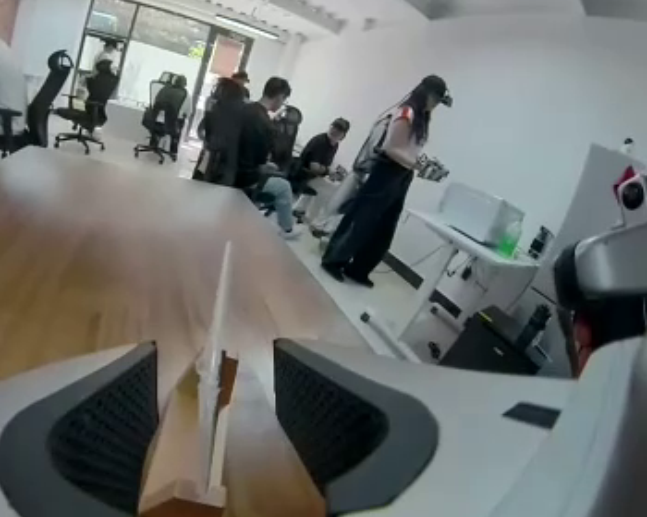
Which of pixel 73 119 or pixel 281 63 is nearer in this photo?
pixel 73 119

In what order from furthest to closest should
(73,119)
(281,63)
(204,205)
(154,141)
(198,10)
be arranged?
1. (281,63)
2. (198,10)
3. (154,141)
4. (73,119)
5. (204,205)

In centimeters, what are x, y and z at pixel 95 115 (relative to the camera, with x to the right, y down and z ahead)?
(-265.7, -170.0, 229.8)

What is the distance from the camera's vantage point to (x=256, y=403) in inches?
9.47

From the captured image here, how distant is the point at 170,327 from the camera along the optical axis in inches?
9.95

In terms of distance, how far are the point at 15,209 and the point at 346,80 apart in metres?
5.041

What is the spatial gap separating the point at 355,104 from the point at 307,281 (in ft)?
14.532

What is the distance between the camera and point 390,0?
3.081 m

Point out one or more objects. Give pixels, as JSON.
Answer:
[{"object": "thin white card", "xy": [222, 324]}]

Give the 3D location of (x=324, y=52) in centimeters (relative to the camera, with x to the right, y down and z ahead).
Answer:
(28.0, -391.0, 467.5)

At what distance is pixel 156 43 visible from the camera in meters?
3.621

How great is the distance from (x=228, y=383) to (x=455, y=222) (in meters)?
1.709

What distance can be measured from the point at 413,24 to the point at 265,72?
3.030 metres

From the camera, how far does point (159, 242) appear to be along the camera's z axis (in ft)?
1.169

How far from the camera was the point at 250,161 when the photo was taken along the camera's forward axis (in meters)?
1.767

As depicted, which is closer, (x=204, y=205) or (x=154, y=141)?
(x=204, y=205)

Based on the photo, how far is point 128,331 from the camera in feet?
0.711

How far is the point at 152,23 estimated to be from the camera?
3.376 m
